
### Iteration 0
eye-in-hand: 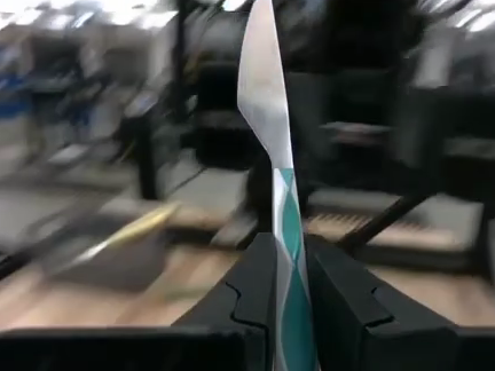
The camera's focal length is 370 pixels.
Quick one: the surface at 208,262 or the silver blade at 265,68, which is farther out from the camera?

The surface at 208,262 is farther.


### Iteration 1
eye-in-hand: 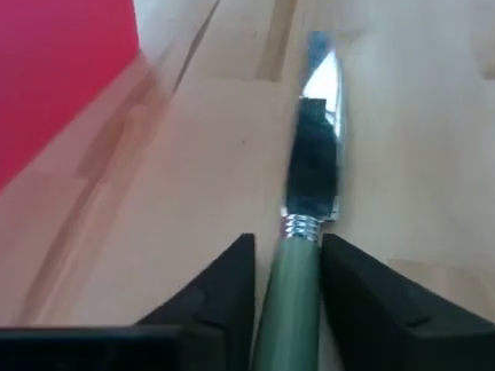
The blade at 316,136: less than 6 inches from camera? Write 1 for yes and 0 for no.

1

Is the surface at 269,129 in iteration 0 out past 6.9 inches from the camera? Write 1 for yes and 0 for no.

0


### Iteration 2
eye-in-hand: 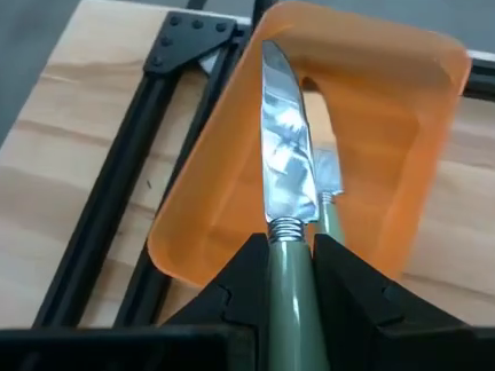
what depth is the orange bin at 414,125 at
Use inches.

That's 10.3 inches.

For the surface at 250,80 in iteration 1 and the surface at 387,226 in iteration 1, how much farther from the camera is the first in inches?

I'd say 1.3 inches.

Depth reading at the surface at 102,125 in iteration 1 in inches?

Approximately 4.7 inches.

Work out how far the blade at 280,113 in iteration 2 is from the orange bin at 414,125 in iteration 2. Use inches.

About 6.7 inches apart.

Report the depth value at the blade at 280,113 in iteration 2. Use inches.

5.2 inches.

